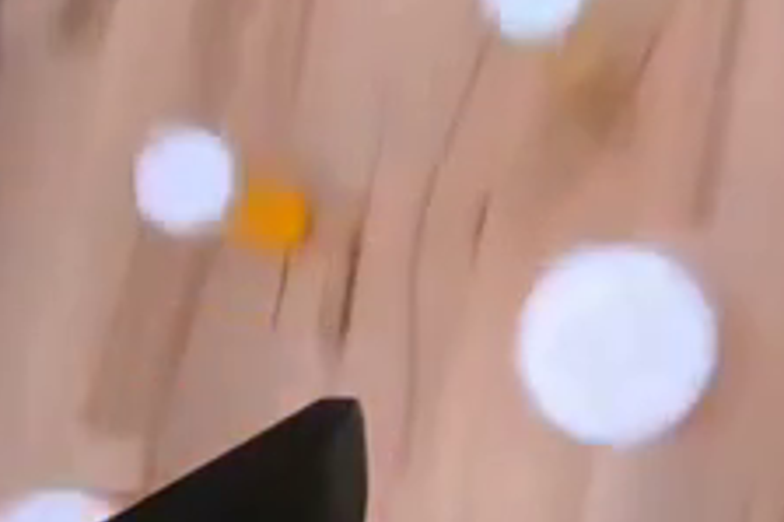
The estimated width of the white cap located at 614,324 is 4.3 cm.
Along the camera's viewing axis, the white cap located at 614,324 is 24.9 cm out.
